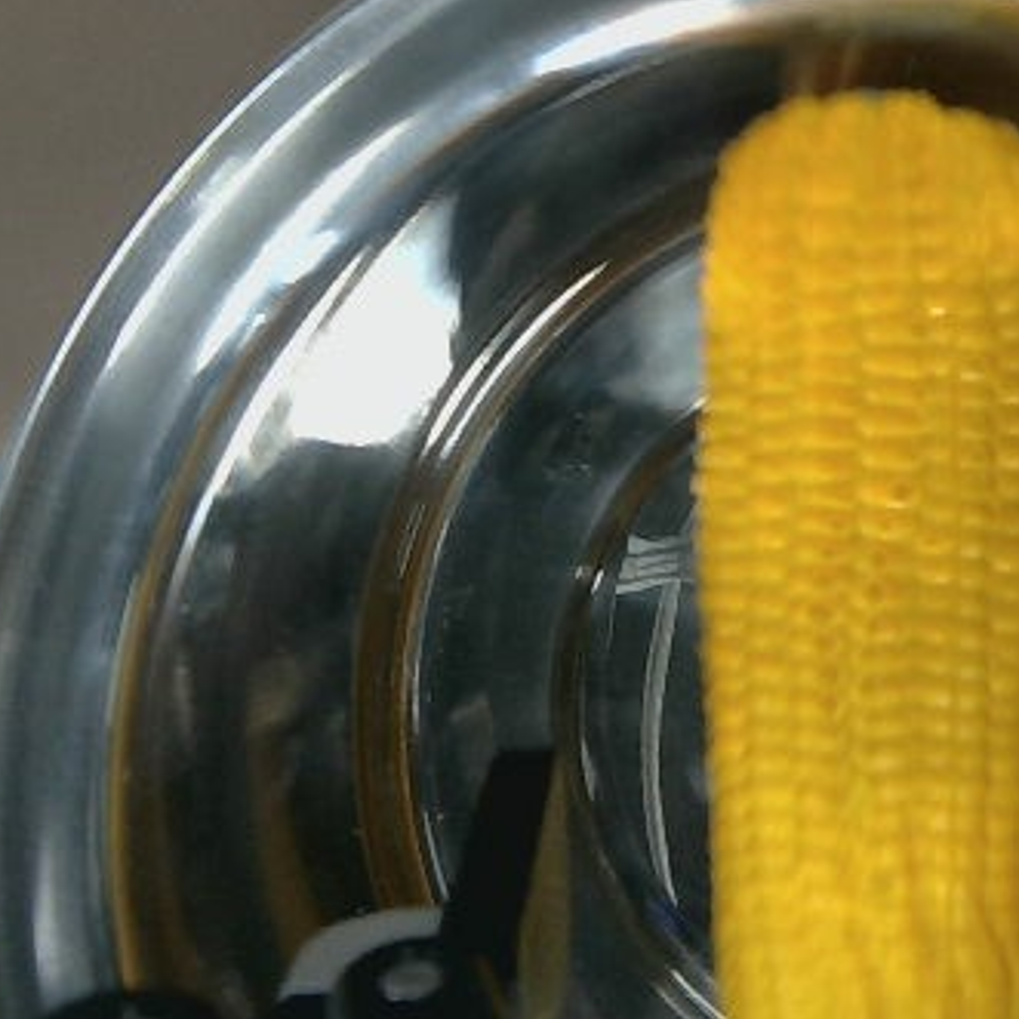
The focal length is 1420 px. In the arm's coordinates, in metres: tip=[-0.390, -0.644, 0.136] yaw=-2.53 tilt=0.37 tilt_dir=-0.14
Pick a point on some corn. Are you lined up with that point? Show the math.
Corn: at (885, 275)
Spot straight below the gripper: (857, 773)
Offset right in the picture ≈ 0.005 m
Offset up in the picture ≈ 0.067 m
Picture right, in the arm's axes = (cos(yaw), sin(yaw)) = (cos(-2.53), sin(-2.53)) = (-0.819, -0.574)
Picture up, in the arm's axes = (-sin(yaw), cos(yaw)) = (0.574, -0.819)
Move = offset right × picture right + offset up × picture up = 0.005 × (-0.819, -0.574) + 0.067 × (0.574, -0.819) = (0.034, -0.058) m
Target = tip + move = (-0.390, -0.644) + (0.034, -0.058) = (-0.356, -0.702) m
Distance to move = √(0.034² + (-0.058)²) = 0.067 m
Lined up (within 0.02 m)? 0.067 ≥ 0.02, so no
